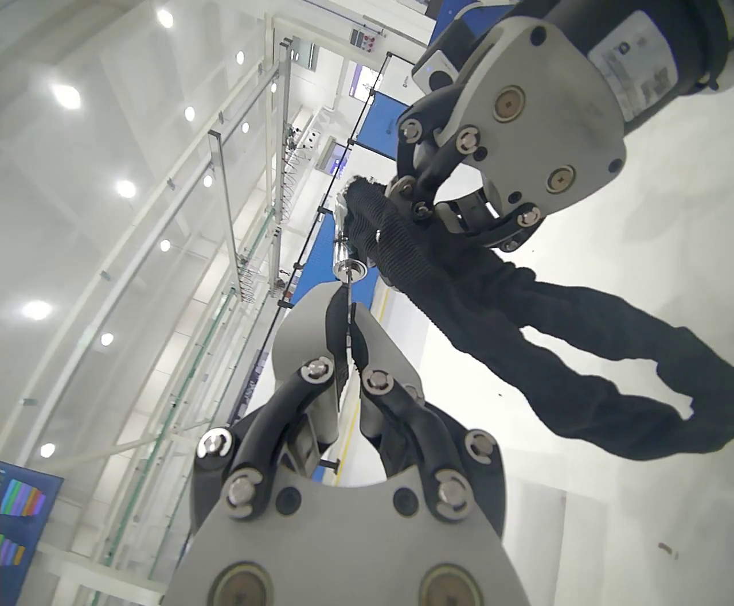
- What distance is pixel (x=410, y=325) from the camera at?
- 7.7 ft
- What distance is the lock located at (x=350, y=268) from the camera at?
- 0.5 ft
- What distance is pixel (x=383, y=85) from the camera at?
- 13.5 ft
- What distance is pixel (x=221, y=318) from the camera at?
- 19.6 ft
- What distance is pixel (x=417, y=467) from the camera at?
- 0.2 ft
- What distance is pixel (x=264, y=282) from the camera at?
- 22.2 ft
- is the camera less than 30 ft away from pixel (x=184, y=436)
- yes
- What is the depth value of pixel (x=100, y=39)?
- 7.4 ft
